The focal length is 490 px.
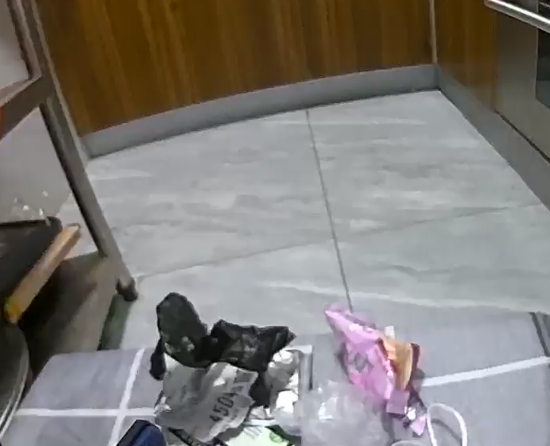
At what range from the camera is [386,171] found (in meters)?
1.150

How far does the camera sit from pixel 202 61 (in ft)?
4.885

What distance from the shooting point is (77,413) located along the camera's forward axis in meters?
0.422

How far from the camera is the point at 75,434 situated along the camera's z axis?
1.316ft

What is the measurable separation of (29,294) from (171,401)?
0.436 metres

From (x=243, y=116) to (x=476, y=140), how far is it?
759 millimetres

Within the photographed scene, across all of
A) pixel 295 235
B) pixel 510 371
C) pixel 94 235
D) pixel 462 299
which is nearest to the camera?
pixel 510 371

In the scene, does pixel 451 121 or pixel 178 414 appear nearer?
pixel 178 414

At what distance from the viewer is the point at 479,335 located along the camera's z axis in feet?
1.294

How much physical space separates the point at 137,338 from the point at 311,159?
661 mm

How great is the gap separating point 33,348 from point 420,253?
69.9cm

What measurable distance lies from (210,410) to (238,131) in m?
1.271

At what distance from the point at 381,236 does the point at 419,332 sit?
0.534 metres

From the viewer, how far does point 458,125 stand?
1300mm

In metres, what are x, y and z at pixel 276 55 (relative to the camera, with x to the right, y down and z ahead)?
(-0.011, -0.531, 1.487)

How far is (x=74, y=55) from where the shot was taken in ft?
4.751

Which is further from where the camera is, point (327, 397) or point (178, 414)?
point (178, 414)

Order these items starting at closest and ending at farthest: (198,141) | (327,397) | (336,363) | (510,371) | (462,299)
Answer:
(327,397)
(510,371)
(336,363)
(462,299)
(198,141)

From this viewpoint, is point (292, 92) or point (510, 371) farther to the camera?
point (292, 92)

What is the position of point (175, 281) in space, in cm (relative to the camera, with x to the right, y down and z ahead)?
(-20.2, 11.2, 96.5)

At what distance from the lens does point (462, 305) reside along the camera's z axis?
0.741 metres

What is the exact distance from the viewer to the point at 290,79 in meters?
1.534

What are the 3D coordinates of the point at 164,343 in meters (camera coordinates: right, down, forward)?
(-0.082, 0.084, 0.340)
